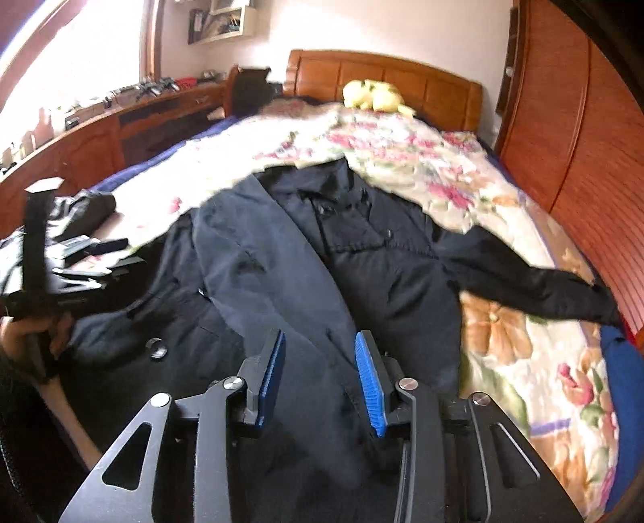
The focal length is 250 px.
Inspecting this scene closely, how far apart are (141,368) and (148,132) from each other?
142.8 centimetres

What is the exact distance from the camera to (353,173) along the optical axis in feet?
1.80

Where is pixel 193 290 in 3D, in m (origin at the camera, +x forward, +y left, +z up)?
(0.267, 0.148, -0.016)

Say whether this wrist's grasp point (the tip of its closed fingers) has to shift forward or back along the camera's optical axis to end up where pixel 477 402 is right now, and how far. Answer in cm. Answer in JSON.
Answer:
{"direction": "back", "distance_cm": 6.7}

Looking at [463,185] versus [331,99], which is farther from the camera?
[331,99]

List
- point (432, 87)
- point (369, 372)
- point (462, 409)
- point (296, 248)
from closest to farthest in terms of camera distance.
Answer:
point (462, 409) → point (369, 372) → point (296, 248) → point (432, 87)

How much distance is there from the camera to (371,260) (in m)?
0.34

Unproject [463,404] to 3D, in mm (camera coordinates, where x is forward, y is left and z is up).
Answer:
(66, -46, -42)

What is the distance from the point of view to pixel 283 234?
0.34 metres

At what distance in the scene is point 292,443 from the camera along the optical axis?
0.531 feet

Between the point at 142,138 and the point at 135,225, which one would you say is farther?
the point at 142,138

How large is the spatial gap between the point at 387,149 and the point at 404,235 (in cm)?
60.5

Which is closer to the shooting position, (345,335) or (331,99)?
(345,335)

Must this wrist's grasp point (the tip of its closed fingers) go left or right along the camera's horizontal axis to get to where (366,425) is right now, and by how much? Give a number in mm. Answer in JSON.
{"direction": "right", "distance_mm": 34}

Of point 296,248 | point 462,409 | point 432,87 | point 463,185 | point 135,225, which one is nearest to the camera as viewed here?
point 462,409

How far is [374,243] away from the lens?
1.256 feet

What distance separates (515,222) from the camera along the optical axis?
0.48 m

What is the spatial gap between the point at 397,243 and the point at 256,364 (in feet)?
1.12

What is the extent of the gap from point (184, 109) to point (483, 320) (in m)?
1.73

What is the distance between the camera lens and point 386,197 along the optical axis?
478 millimetres

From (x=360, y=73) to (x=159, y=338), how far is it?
1.84 metres

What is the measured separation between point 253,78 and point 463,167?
1154 mm

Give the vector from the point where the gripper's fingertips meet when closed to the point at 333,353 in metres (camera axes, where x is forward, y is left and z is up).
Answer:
(0.095, -0.009, -0.033)

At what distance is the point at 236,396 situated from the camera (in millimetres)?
70

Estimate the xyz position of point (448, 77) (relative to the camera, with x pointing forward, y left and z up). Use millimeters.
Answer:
(1163, -848, 1343)

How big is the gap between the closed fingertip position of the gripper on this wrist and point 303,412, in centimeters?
8.8

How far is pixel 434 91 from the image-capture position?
1248 millimetres
